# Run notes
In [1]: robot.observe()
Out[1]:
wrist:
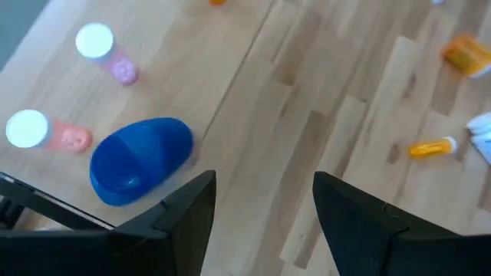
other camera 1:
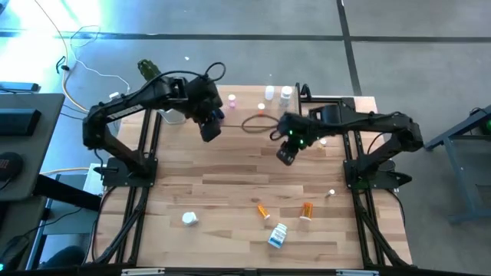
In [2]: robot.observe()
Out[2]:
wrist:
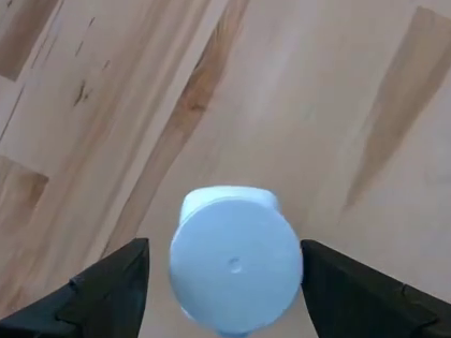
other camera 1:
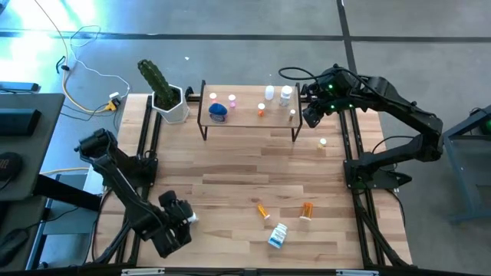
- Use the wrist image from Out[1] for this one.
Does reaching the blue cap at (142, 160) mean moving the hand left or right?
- left
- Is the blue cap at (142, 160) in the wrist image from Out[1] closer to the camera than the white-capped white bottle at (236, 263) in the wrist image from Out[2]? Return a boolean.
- false
